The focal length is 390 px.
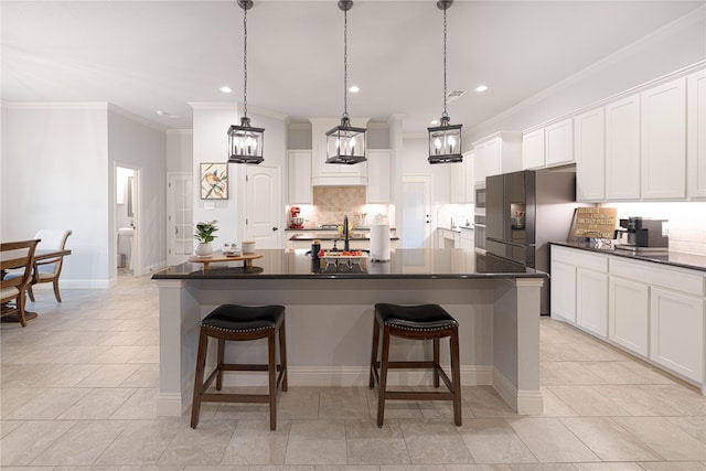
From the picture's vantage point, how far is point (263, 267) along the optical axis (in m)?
2.55

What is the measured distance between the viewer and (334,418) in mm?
2355

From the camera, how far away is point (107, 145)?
19.9ft

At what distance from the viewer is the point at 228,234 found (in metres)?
5.95

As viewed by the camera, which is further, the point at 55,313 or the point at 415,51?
the point at 55,313

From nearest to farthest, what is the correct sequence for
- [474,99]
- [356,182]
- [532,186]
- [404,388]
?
[404,388] → [532,186] → [474,99] → [356,182]

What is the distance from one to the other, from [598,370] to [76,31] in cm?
526

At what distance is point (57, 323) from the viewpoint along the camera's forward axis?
170 inches

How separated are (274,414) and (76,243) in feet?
18.3

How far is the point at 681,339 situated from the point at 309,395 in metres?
2.64

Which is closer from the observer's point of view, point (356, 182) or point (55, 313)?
point (55, 313)

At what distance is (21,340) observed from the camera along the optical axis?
3777 mm

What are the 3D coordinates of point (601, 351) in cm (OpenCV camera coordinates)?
(224, 104, 353)

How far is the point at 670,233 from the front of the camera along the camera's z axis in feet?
11.6

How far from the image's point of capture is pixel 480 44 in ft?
12.1

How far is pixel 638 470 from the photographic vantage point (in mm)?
1894

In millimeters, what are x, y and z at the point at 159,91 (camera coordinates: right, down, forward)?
(-2591, -1934, 5238)

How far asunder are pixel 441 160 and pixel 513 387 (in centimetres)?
159

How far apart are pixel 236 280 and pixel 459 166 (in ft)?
17.8

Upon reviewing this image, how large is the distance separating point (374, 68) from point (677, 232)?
131 inches

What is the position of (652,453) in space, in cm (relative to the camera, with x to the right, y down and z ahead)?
(155, 113, 202)

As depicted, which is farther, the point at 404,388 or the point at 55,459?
the point at 404,388

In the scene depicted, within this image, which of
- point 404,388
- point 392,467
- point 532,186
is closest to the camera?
point 392,467
